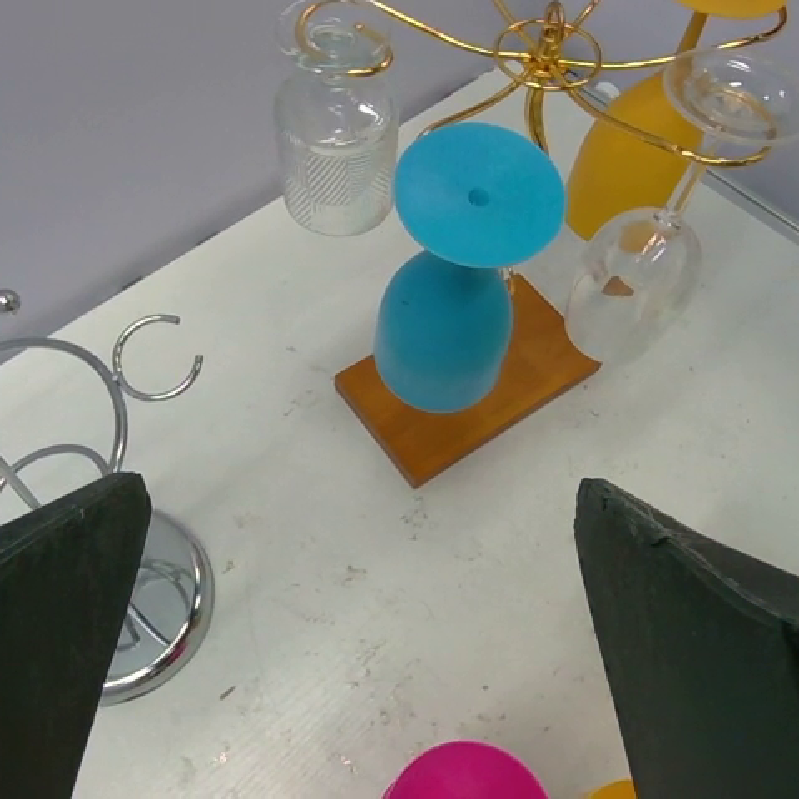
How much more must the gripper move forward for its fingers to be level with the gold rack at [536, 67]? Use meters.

0.299 m or so.

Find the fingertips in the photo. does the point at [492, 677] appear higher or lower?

The point at [492, 677] is lower in the photo.

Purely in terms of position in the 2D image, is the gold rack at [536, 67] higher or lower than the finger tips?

The gold rack at [536, 67] is higher in the 2D image.

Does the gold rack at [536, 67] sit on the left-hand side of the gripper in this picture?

No.

